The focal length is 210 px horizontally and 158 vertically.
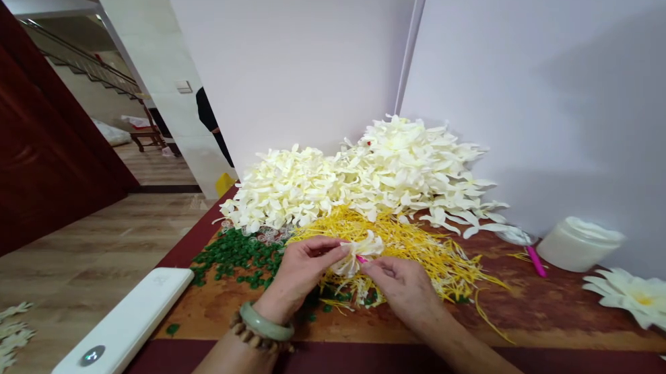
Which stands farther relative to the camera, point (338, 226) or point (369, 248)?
point (338, 226)

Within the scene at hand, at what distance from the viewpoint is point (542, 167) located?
2.291ft

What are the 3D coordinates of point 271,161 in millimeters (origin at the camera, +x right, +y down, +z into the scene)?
(-145, -81, 482)

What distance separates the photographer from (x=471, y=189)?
0.503 meters

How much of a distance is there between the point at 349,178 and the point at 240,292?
1.204 feet

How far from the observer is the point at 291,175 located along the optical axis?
46.9cm

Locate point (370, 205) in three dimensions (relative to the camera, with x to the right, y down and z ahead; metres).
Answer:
(0.079, 0.050, 0.463)

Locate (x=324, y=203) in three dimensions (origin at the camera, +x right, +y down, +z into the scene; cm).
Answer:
(-1.7, 4.4, 44.9)

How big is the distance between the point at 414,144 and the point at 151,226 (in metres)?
2.241

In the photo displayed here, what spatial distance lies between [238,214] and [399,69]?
2.094 ft

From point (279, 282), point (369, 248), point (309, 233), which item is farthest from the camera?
point (309, 233)

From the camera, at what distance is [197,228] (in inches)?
19.22

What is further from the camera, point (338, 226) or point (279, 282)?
point (338, 226)

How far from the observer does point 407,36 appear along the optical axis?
461 millimetres

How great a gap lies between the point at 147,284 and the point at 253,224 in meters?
0.191

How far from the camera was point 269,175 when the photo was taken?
47.6cm

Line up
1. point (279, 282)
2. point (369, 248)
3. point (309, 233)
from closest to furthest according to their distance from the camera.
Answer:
point (279, 282)
point (369, 248)
point (309, 233)

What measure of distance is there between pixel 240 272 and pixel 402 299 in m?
0.272

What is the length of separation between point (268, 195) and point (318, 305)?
26.6cm

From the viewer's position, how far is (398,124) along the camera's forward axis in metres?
0.480

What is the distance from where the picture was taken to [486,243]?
1.450ft

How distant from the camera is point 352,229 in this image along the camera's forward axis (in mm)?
412
